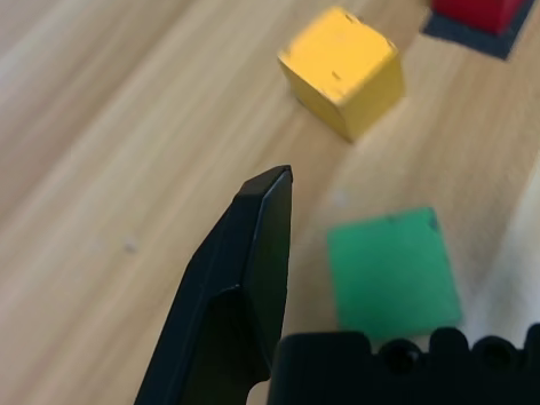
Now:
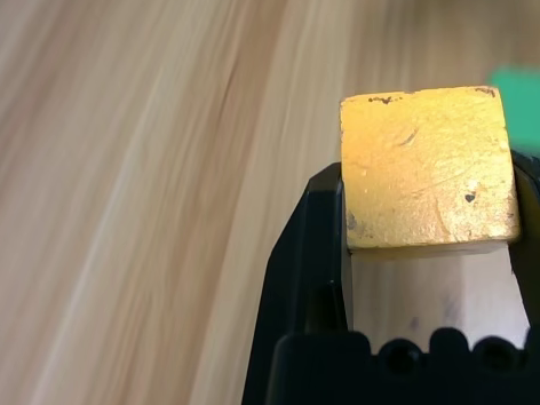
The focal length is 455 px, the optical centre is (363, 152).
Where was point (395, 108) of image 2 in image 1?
moved
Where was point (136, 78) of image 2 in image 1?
out of view
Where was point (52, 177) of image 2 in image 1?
out of view
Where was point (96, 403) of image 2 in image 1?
[61, 60]
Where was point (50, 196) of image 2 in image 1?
out of view
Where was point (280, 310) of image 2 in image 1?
on the gripper
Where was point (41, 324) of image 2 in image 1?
out of view
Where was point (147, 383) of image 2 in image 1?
[102, 59]
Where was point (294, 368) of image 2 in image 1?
on the gripper
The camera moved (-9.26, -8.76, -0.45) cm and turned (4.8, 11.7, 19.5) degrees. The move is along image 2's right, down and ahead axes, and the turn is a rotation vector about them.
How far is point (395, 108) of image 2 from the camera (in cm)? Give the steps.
In image 1: it moved, so can't triangulate
Estimated depth ≈ 11.9 cm
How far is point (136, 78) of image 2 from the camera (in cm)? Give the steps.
In image 1: out of view, so can't triangulate
Estimated depth ≈ 31.7 cm
